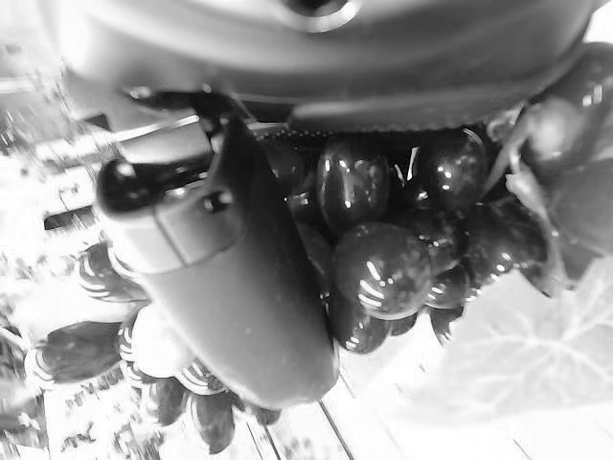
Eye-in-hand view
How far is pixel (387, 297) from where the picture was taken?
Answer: Pixel (387, 297) sits about 71 millimeters away.
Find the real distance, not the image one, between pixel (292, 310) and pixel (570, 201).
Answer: Roughly 76 millimeters in a straight line.
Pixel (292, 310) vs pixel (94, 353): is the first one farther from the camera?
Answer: No
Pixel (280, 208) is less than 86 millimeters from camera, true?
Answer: Yes
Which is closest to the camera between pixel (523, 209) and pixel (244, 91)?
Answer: Looks like pixel (244, 91).
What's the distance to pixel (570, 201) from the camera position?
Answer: About 72 millimeters.
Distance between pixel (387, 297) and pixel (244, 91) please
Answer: Around 55 millimeters.
